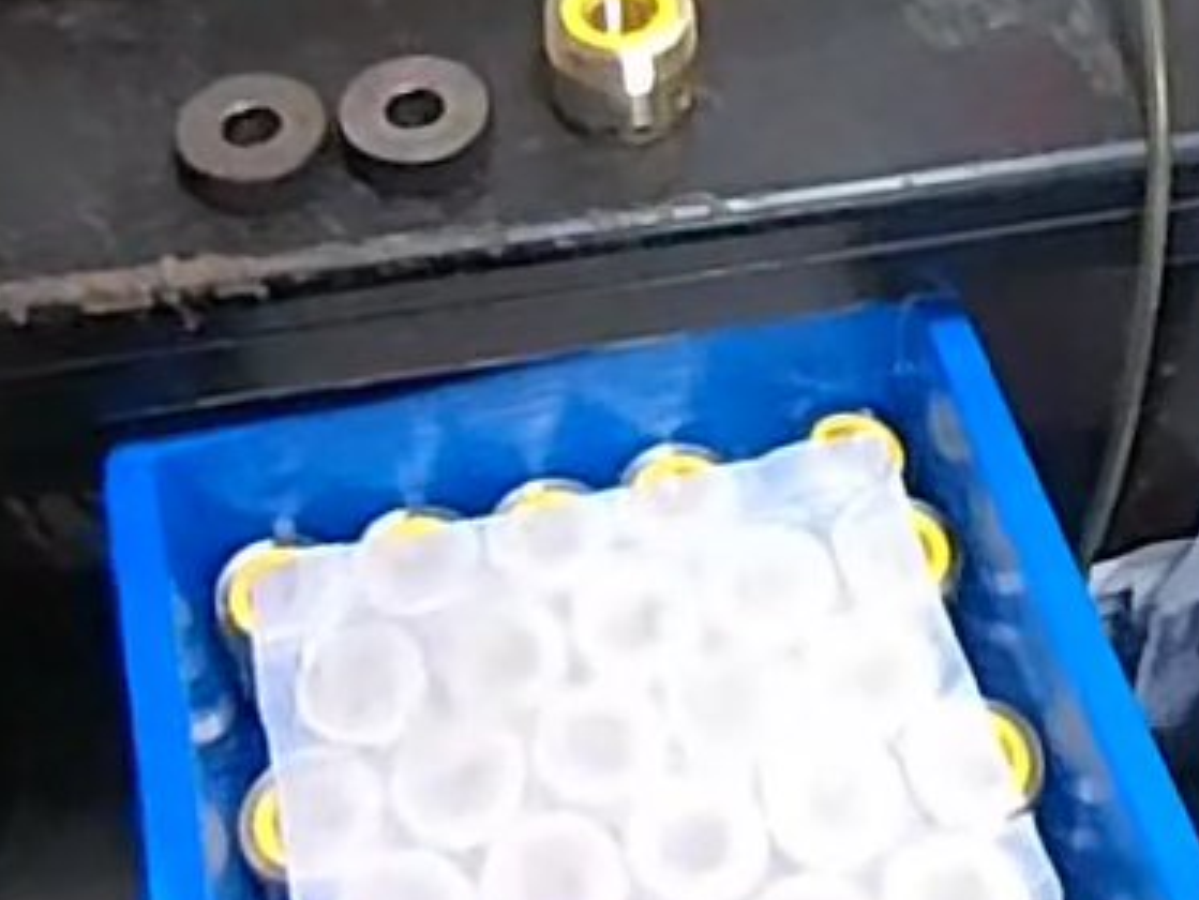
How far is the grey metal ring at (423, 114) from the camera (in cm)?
54.4
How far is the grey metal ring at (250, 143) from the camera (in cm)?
53.5
